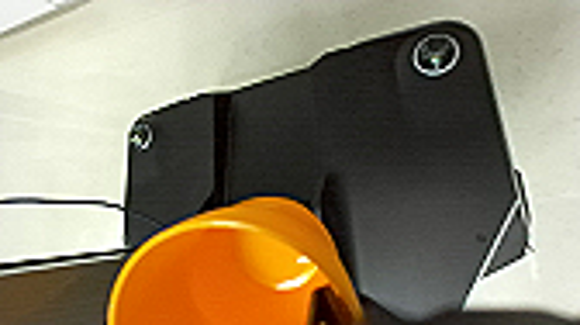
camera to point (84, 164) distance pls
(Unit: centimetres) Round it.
116 centimetres
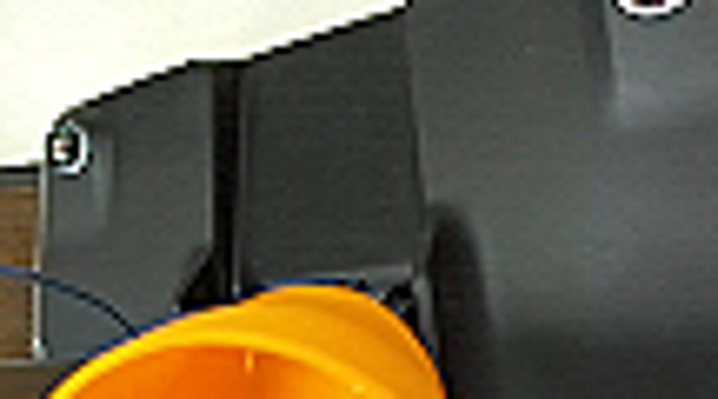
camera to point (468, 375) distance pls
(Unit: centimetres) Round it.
40 centimetres
